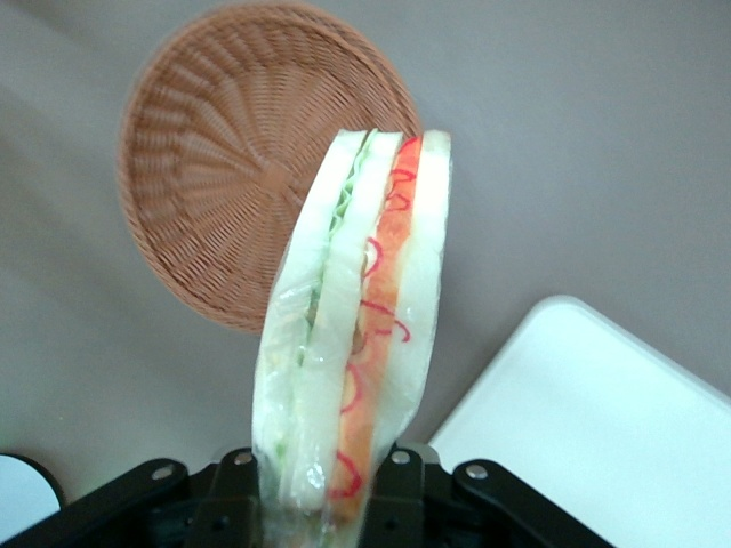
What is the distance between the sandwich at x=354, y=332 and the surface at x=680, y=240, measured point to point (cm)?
~39.5 cm
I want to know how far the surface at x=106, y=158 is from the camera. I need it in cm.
Maybe 47.5 cm.
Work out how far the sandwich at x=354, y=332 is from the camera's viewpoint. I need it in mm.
Maybe 136 mm.
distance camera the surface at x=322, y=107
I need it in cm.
The surface at x=322, y=107 sits about 41.6 cm away.
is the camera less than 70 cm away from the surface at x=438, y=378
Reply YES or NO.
YES.
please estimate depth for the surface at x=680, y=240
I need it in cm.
The depth is 40.1 cm.
